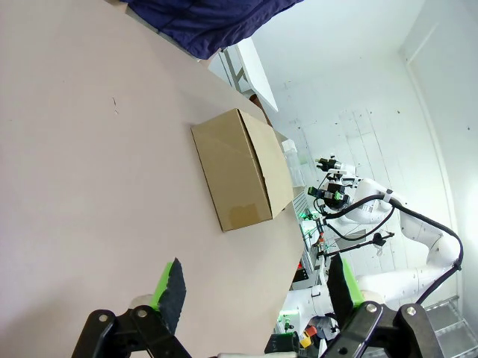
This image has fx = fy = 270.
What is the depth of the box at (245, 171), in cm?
40.7
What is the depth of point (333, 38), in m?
2.39
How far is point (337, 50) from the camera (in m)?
2.68
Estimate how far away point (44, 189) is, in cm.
17.0
